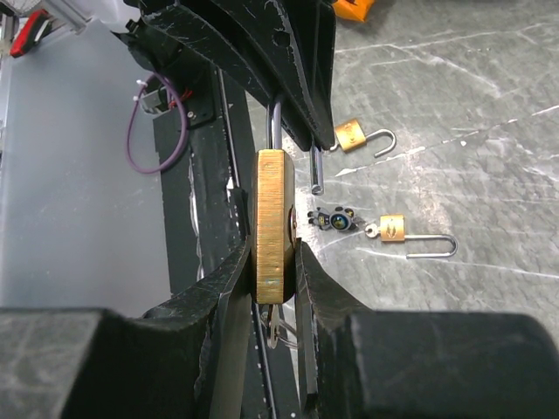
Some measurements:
Please compute the straight-line distance between pixel 125,179 and pixel 262,188. Measure in centimeters.
roughly 50.8 centimetres
From this vantage point, how far off is pixel 262,188, in centimeters?
roughly 12.4 centimetres
I want to know how far pixel 125,179 is from the camera. Measure in centimeters.
roughly 56.2 centimetres
Under 41 centimetres from the camera, pixel 317,133? (yes/no)
yes
Is pixel 13,79 farther from the camera than pixel 331,16? (yes/no)
yes
